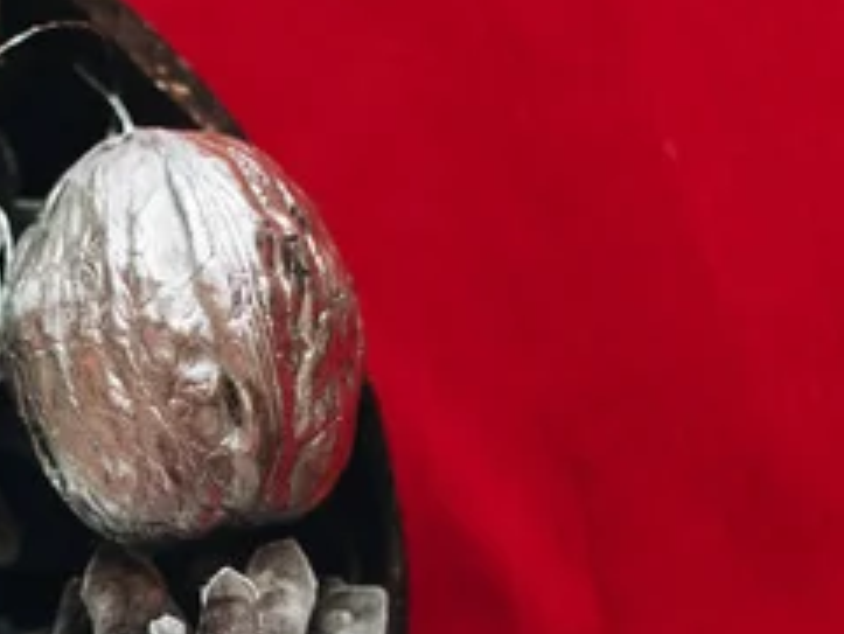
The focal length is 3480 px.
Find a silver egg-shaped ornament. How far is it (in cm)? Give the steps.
Location: (183, 338)
Opposite edges: (145, 131), (218, 527)
Size in pixels = √((218 − 145)² + (527 − 131)²) = 403 px
Real size ≈ 4.0 cm
Distance from the camera = focal length × real size / size in pixels = 3480 × 4.0 / 403 = 34.5 cm
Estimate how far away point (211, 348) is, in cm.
34.3
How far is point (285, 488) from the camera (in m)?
0.351
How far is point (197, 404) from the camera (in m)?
0.343
